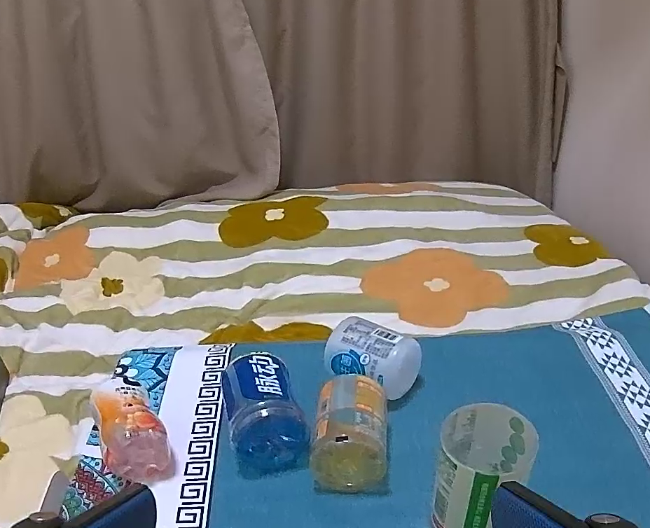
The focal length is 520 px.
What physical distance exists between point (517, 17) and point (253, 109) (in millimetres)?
838

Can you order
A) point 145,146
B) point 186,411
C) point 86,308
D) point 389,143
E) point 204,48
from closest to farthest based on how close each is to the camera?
1. point 186,411
2. point 86,308
3. point 204,48
4. point 145,146
5. point 389,143

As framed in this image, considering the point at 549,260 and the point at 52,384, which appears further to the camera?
the point at 549,260

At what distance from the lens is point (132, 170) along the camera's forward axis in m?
1.49

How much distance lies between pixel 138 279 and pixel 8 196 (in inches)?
29.08

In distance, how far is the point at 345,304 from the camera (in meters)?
0.96

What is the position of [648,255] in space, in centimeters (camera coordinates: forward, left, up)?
(113.2, -80.1, 5.7)

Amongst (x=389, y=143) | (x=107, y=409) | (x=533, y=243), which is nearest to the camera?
(x=107, y=409)

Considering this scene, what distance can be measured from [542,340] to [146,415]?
0.42 meters

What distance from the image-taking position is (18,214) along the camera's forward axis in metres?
1.39

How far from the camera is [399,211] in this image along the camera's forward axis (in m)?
1.28

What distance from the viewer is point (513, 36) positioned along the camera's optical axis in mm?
1426

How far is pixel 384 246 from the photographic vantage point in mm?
1137

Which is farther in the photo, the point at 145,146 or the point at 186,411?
the point at 145,146

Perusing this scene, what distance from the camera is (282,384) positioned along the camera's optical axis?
0.42m

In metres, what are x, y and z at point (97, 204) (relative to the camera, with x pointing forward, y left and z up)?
(1.566, 0.720, 0.214)

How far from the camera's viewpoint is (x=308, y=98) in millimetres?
1489

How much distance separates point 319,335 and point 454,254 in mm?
390

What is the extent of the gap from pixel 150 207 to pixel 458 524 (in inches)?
56.56

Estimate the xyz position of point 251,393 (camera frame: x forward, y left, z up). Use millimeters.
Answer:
(402, 59, -101)

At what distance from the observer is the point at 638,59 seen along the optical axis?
1.06 meters

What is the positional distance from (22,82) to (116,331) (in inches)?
36.67

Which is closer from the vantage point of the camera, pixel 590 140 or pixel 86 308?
pixel 86 308
